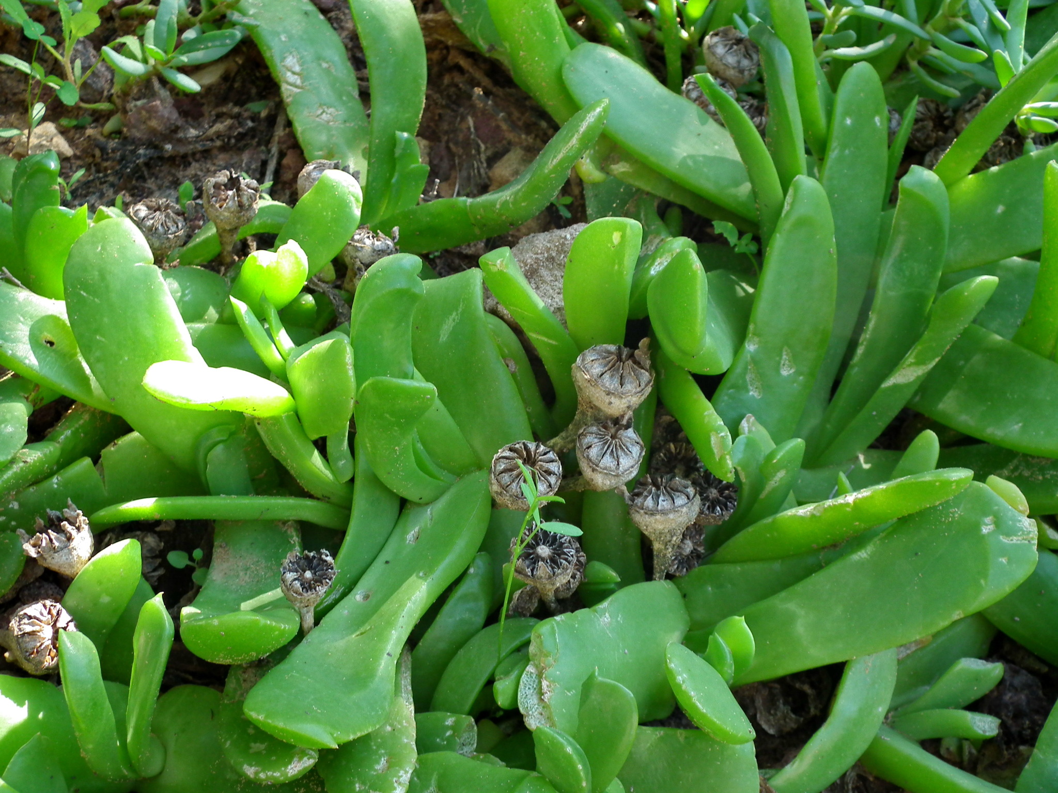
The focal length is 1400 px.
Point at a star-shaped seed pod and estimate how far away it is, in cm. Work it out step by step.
Location: (664, 515)
Opposite edges: (663, 579), (665, 475)
Size in pixels = √((665 − 663)² + (579 − 475)²) = 104 px
Physical size ≈ 1.9 cm
Depth = focal length × physical size ÷ size in pixels = 1400 × 1.9 ÷ 104 = 25.6 cm
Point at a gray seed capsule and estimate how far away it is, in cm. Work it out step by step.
Location: (60, 541)
Opposite edges: (22, 550), (91, 534)
Size in pixels = √((91 − 22)² + (550 − 534)²) = 71 px
Physical size ≈ 1.3 cm
Depth = focal length × physical size ÷ size in pixels = 1400 × 1.3 ÷ 71 = 25.6 cm
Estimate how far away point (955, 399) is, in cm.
28.7
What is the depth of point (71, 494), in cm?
27.1
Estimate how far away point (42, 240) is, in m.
0.28
